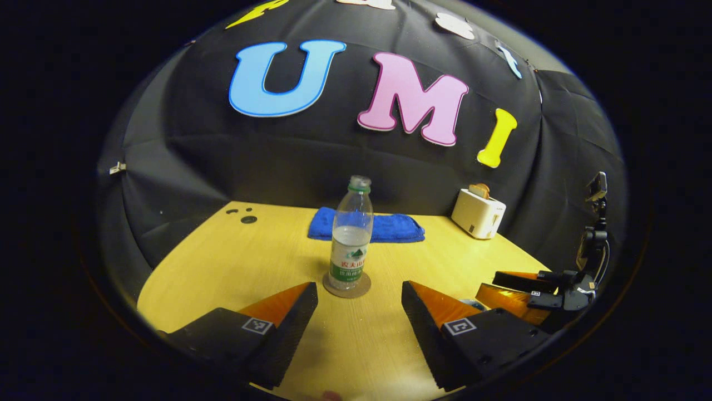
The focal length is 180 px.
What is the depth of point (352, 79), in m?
0.401
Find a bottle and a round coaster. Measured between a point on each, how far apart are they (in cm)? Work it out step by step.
Bottle: at (352, 229), depth ≈ 25.2 cm
Round coaster: at (354, 293), depth ≈ 30.3 cm
Offset across the image ≈ 15.4 cm
Depth offset = 30.3 - 25.2 = 5.1 cm
Straight-line distance = √(offset across the image² + depth offset²) = √(15.4² + 5.1²) = 16.2 cm
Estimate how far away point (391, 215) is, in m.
0.613
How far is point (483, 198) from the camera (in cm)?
54.6
